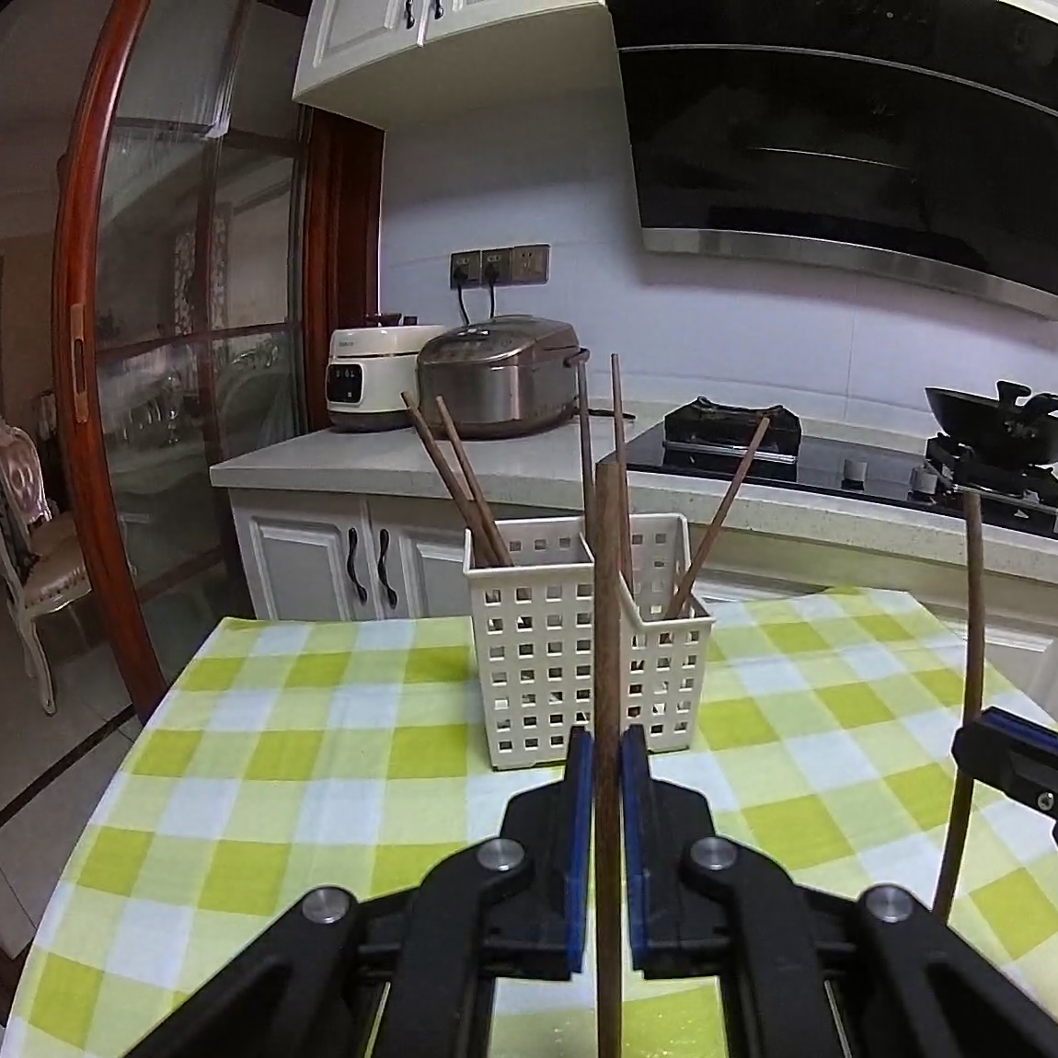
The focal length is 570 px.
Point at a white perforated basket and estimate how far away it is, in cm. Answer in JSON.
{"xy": [535, 608], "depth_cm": 31.3}
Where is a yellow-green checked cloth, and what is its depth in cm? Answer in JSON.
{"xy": [305, 753], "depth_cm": 36.3}
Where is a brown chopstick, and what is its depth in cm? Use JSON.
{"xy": [684, 592], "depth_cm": 37.0}
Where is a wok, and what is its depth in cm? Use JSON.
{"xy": [1006, 433], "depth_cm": 66.6}
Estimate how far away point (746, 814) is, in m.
0.334
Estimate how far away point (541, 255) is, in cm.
110.4
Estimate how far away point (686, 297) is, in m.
1.068
